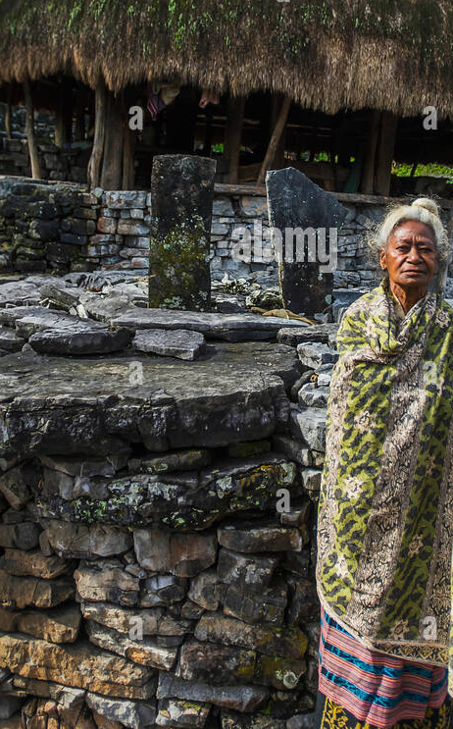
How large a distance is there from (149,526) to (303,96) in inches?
241

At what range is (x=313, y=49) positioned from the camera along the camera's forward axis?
6.68 metres

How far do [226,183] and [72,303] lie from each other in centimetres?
465

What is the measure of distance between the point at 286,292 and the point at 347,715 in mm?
2415

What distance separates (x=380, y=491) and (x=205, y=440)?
731mm

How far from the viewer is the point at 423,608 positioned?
179cm

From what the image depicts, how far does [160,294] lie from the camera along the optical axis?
362cm

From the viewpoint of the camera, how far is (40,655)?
247 centimetres

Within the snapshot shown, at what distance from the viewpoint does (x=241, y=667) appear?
91.1 inches

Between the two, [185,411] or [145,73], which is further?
[145,73]

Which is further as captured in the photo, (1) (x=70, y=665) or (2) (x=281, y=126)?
(2) (x=281, y=126)

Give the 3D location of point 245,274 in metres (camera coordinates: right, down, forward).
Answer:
(0.27, -1.23, 7.83)

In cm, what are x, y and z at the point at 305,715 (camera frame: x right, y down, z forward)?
(30, 128, 233)

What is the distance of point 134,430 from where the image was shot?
2.17 metres

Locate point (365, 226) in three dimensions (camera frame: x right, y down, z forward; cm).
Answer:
(204, -204, 833)

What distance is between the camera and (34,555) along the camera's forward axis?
2421mm

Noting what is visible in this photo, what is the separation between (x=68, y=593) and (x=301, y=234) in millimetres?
2494

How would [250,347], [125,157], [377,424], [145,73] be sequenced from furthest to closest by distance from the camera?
[125,157], [145,73], [250,347], [377,424]

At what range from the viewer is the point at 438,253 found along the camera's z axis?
165cm

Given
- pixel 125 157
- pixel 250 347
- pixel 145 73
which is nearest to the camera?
pixel 250 347

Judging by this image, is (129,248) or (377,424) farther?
(129,248)

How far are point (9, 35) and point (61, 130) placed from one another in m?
2.30

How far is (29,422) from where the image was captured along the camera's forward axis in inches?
85.8
